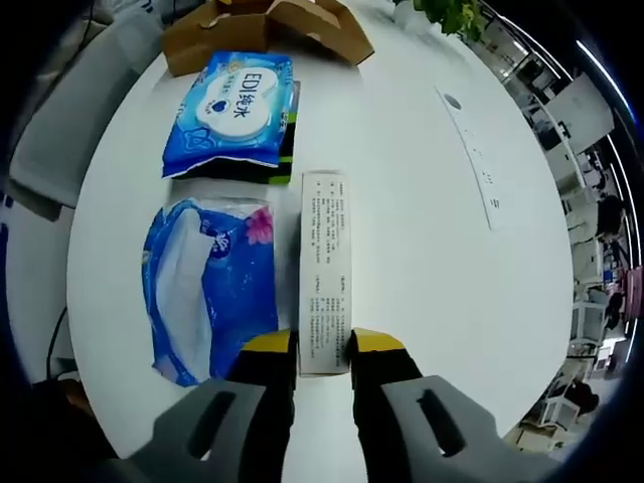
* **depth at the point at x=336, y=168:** 19.7 cm
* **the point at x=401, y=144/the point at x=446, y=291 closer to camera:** the point at x=446, y=291
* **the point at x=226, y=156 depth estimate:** 13.5 cm
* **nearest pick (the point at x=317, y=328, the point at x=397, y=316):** the point at x=317, y=328
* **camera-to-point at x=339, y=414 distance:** 14.3 cm
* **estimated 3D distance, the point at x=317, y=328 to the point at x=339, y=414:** 12.3 cm
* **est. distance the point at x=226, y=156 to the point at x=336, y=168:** 10.4 cm
